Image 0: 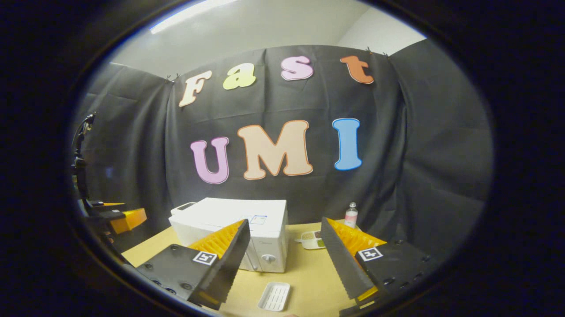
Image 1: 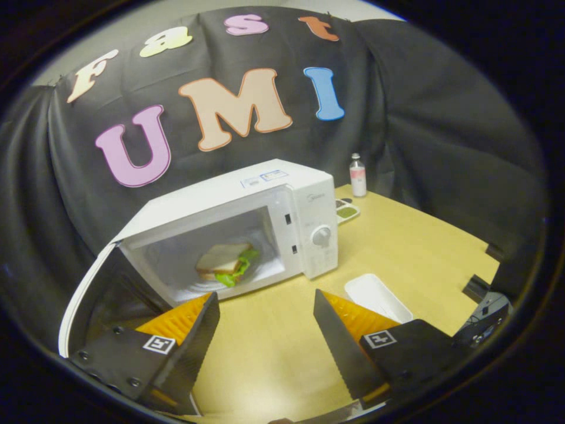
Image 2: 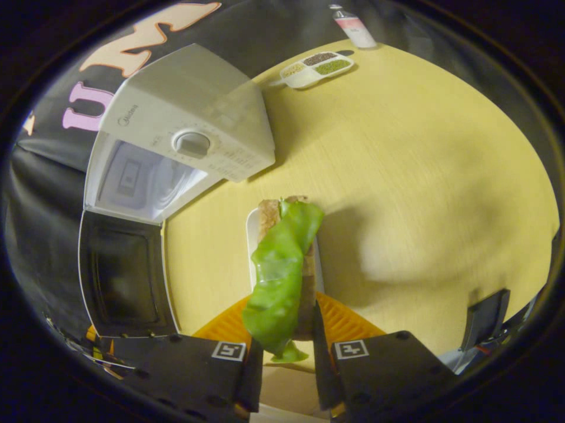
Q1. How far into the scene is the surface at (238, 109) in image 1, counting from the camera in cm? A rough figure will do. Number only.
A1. 55

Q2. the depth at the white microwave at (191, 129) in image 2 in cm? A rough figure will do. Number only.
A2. 17

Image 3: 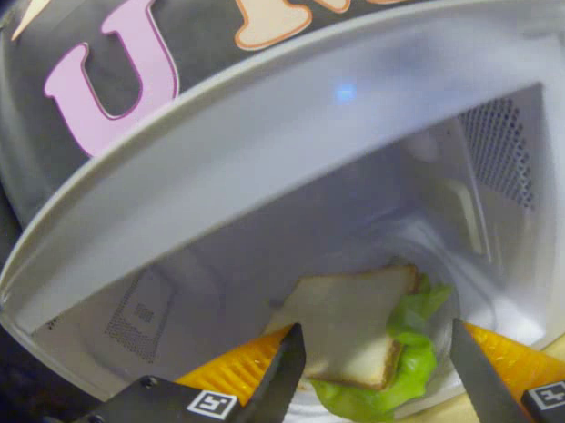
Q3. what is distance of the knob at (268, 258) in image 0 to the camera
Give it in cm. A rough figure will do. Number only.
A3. 32

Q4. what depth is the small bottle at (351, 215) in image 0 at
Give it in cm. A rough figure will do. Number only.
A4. 56

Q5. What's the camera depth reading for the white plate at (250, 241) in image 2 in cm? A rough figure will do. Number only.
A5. 21

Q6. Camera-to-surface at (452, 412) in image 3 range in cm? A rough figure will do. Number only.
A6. 14

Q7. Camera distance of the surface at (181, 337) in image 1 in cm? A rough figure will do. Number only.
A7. 7

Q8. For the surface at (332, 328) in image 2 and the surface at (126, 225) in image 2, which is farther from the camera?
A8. surface at (126, 225) in image 2

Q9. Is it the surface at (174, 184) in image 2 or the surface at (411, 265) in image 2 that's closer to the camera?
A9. surface at (411, 265) in image 2

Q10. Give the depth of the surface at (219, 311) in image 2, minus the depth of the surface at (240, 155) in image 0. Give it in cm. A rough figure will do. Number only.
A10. -43

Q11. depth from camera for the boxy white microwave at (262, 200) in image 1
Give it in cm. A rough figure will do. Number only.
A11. 31

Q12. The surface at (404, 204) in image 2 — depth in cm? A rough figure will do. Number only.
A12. 17

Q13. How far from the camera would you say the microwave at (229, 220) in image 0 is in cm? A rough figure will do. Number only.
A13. 41

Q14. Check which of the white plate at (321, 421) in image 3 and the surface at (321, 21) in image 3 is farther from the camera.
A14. surface at (321, 21) in image 3

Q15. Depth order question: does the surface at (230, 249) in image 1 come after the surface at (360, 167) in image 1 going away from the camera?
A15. No

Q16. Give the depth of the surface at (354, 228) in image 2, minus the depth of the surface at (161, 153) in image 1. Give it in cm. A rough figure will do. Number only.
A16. -31

